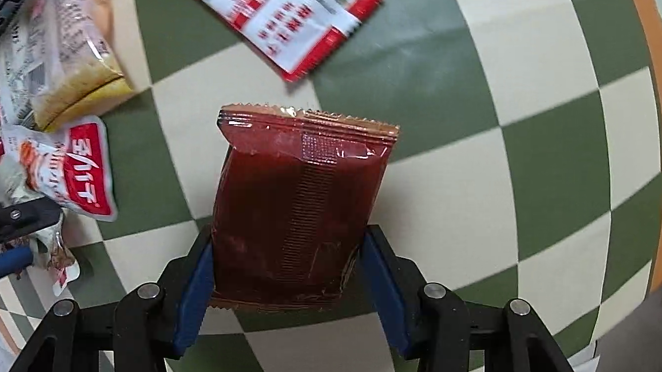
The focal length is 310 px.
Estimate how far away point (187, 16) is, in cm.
14.8
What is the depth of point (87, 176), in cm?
16.0
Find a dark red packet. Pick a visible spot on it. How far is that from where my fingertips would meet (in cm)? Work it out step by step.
Where the fingertips would meet: pixel (293, 236), depth ≈ 12.9 cm
Dark red packet: pixel (300, 208), depth ≈ 9.8 cm
Forward = object depth − fingertip depth = 9.8 − 12.9 = -3.1 cm
Right of the fingertips ≈ 0.2 cm
Down from the fingertips ≈ -1.8 cm
Straight-line distance = √(forward² + right² + down²) = √((-3.1)² + 0.2² + (-1.8)²) = 3.6 cm
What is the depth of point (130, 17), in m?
0.15
